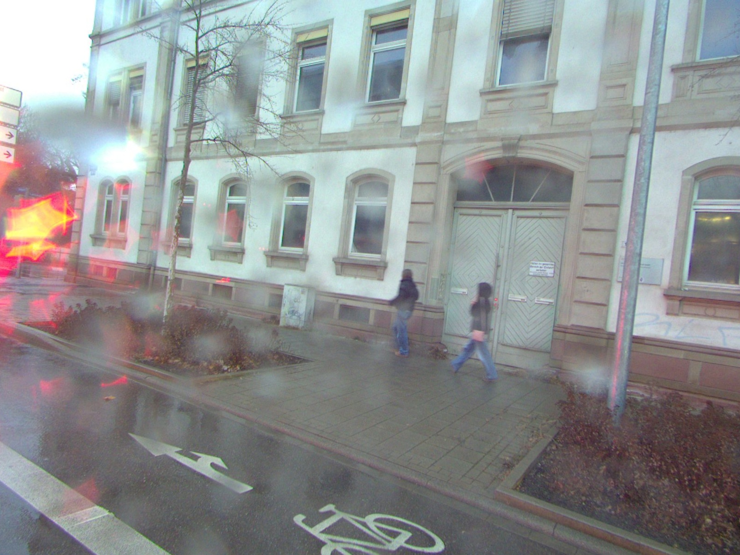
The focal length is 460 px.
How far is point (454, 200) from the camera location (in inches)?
401

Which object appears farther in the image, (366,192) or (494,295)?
(366,192)

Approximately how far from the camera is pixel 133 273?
1579 centimetres

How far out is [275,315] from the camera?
12265 millimetres

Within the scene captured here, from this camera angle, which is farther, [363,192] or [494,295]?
[363,192]

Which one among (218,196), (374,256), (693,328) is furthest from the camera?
(218,196)

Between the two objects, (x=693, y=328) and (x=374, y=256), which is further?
(x=374, y=256)

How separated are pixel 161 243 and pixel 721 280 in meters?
15.1

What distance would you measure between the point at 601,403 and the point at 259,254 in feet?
32.1

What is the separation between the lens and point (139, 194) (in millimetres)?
16023

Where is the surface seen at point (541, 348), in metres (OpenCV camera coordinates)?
(3.42, 1.36, 8.96)

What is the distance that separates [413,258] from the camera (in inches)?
396

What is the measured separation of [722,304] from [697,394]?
144 centimetres

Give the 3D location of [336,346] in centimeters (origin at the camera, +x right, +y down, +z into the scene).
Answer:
(-70, 139, 955)

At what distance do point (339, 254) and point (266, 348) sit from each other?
4.04 m

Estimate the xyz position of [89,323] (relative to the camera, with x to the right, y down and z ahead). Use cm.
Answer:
(-440, 70, 726)

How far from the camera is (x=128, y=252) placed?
52.9 feet

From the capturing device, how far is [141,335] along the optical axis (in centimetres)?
735

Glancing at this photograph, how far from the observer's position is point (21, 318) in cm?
869

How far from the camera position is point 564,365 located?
27.0 ft

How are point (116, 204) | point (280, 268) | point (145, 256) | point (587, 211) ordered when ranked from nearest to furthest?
point (587, 211)
point (280, 268)
point (145, 256)
point (116, 204)

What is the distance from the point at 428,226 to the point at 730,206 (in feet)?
17.4

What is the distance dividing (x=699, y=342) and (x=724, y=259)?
1.37 m
